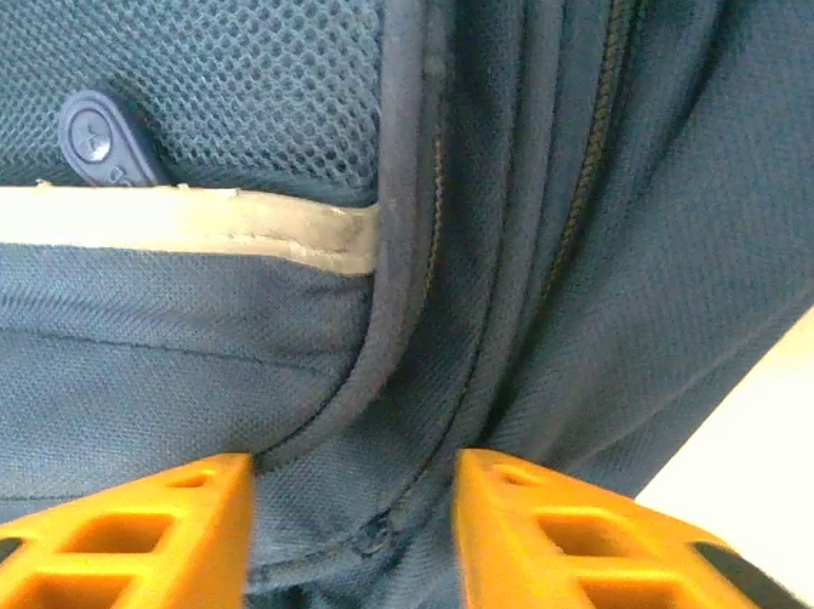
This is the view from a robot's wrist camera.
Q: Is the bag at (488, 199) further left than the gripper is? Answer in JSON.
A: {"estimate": false}
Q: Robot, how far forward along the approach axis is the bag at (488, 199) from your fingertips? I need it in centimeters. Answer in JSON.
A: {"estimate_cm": 0.9}
